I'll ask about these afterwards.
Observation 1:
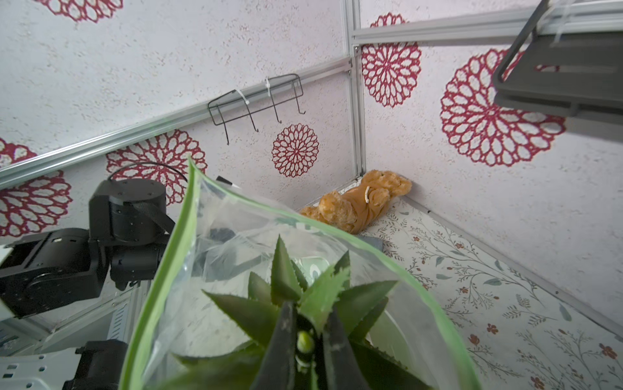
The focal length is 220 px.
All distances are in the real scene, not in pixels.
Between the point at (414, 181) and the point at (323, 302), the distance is 0.67 meters.
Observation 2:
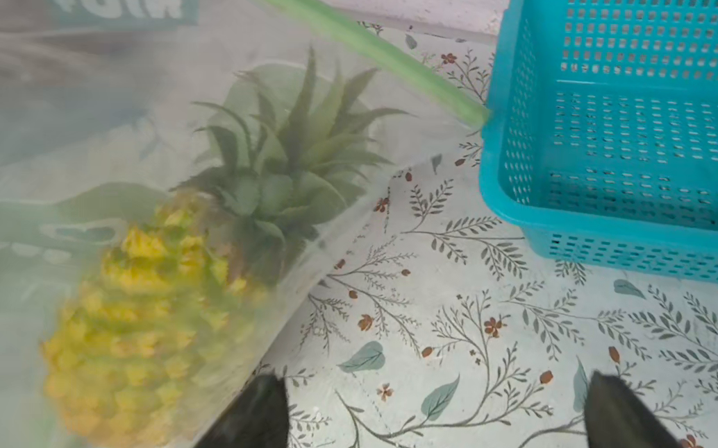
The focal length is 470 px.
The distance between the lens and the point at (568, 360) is 0.33 meters.
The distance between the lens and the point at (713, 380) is 0.30 meters.
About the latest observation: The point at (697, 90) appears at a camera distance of 0.40 meters.
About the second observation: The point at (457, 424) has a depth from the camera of 0.33 meters.
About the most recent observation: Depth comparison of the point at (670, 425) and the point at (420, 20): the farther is the point at (420, 20).
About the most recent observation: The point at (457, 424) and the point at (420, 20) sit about 0.46 meters from each other.
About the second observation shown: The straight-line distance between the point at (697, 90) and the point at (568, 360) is 0.29 meters.
